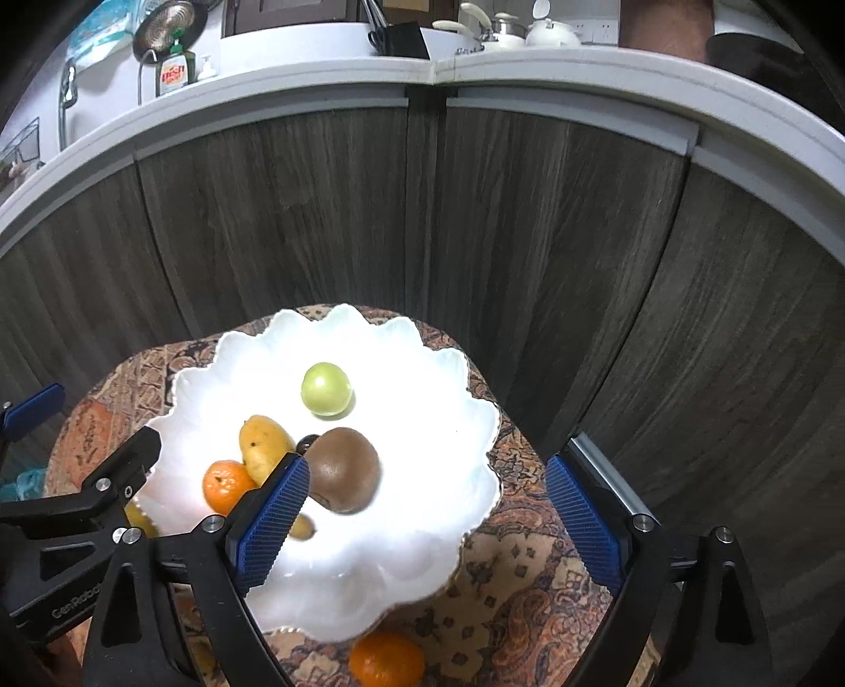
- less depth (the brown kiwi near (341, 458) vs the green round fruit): The brown kiwi.
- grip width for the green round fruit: 4.5 centimeters.
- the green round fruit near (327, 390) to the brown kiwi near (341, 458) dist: 8.0 centimeters.
